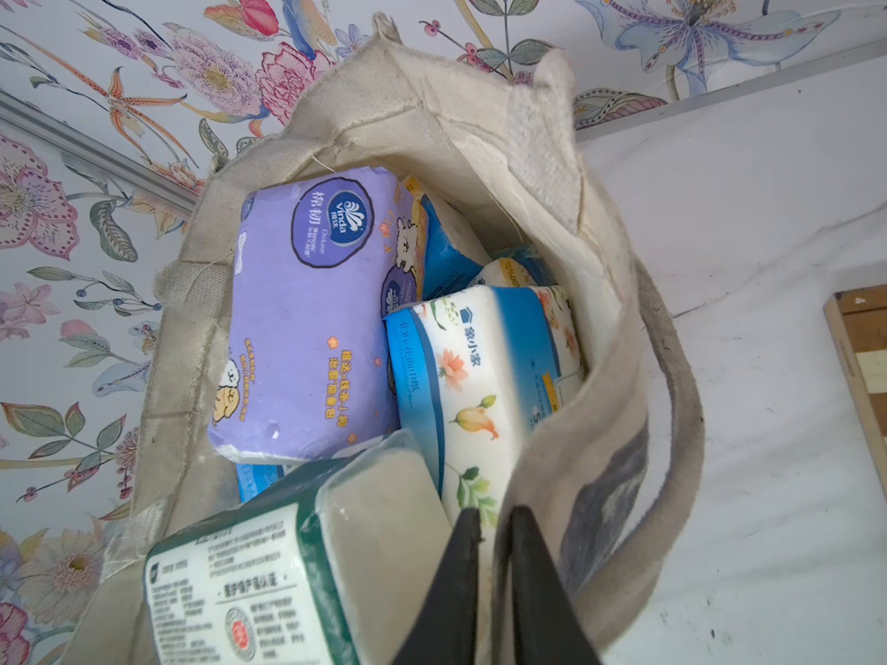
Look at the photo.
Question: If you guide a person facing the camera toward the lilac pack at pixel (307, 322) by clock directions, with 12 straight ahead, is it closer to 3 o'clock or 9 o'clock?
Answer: 3 o'clock.

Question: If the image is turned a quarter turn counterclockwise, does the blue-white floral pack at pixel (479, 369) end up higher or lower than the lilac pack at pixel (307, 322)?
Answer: Higher.

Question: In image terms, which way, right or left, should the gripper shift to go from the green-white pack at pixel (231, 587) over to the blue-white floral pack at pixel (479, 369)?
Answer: Right.

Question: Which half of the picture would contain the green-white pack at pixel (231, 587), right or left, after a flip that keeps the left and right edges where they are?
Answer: Left.

